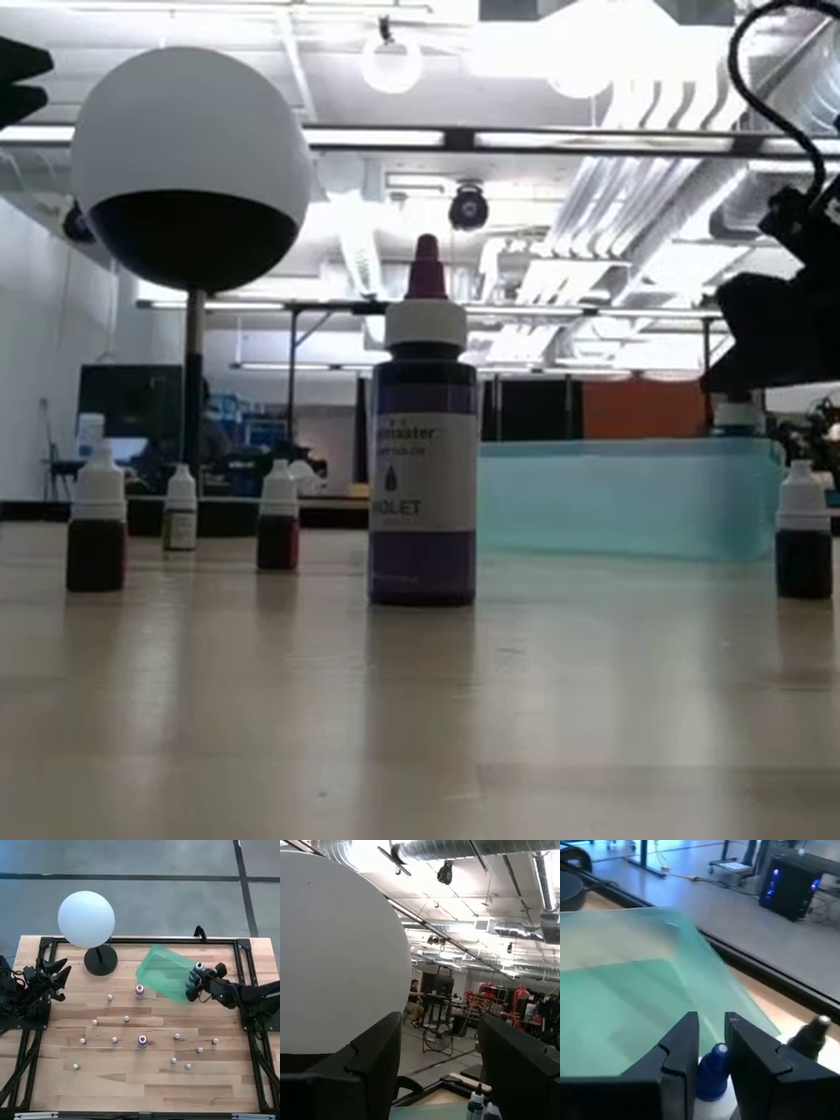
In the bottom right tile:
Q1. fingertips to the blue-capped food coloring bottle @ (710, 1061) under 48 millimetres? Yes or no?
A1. yes

